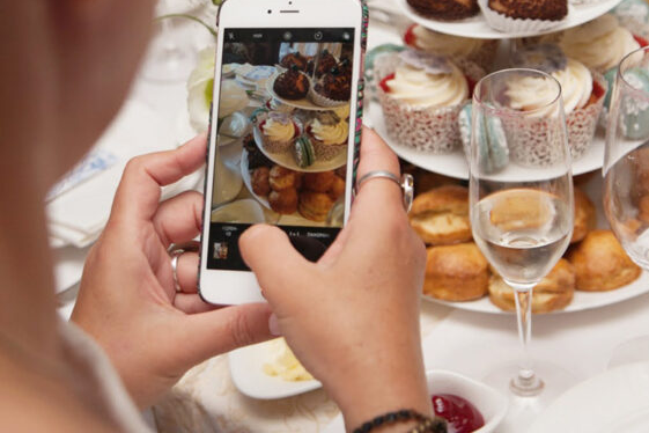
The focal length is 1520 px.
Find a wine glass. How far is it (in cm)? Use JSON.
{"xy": [521, 193], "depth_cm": 80.3}
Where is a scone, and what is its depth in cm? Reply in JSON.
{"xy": [541, 291], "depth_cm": 87.0}
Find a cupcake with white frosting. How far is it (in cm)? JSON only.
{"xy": [570, 94], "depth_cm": 91.8}
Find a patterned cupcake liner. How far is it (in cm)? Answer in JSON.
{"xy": [541, 136], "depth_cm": 77.1}
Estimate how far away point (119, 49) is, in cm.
58.4
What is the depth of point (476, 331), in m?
0.89
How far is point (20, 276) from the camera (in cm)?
59.2
